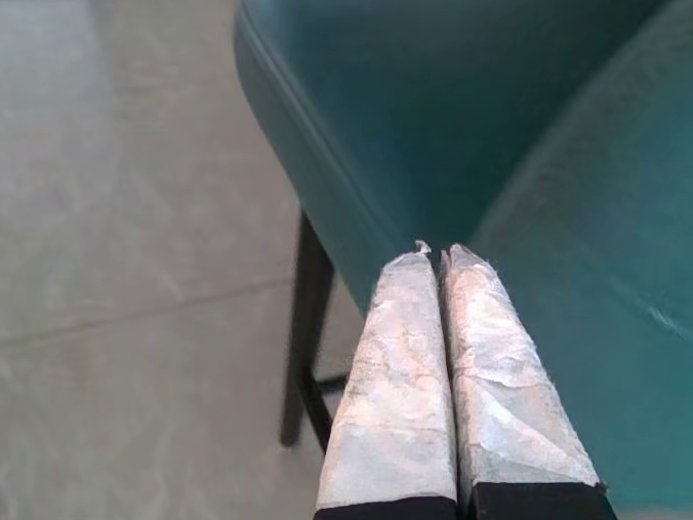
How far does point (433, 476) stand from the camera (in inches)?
3.21

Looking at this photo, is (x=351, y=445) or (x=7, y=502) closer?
(x=351, y=445)

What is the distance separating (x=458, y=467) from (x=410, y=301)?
37mm

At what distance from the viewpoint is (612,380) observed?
0.195 m

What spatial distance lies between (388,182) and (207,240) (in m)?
0.868

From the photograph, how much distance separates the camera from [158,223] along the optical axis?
1156mm

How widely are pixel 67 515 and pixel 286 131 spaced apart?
2.098 feet

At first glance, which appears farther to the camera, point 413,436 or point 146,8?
point 146,8

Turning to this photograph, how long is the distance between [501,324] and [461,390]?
0.017m

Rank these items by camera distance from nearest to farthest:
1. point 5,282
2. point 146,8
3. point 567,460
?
point 567,460, point 5,282, point 146,8

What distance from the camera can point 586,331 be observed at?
0.185 meters

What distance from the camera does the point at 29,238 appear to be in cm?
112.2

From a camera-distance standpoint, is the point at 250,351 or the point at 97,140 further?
the point at 97,140

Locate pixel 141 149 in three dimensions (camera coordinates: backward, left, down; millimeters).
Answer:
(-1292, 383, -207)

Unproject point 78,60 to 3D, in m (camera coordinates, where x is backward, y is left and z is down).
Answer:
(-1.498, 0.577, -0.430)

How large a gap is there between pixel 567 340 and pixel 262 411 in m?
0.758

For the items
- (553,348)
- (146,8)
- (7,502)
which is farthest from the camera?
(146,8)

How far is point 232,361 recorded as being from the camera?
959mm

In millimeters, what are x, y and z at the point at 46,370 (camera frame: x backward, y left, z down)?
(-941, 419, 156)

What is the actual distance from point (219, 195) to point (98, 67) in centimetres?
50.8

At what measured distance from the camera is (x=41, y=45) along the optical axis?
1.531 m

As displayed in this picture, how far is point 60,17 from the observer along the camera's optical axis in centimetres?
161.6

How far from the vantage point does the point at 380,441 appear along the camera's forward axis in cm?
8.8
